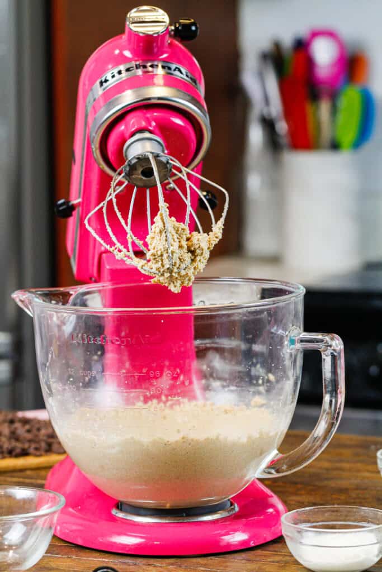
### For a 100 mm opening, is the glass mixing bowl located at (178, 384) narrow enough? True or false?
False.

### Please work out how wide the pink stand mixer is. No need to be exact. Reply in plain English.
The width across the pink stand mixer works out to 215 mm.

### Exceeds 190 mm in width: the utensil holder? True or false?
False.

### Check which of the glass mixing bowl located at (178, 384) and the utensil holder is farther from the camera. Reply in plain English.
Of the glass mixing bowl located at (178, 384) and the utensil holder, the more distant from the viewpoint is the utensil holder.

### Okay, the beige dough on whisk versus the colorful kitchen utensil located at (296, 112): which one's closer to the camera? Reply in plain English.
Checking the beige dough on whisk against the colorful kitchen utensil located at (296, 112), the one with less depth is the beige dough on whisk.

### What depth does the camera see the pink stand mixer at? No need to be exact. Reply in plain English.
Seen from the camera, the pink stand mixer lies at a depth of 945 mm.

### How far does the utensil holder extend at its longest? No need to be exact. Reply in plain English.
Measured end to end, the utensil holder is approximately 177 mm.

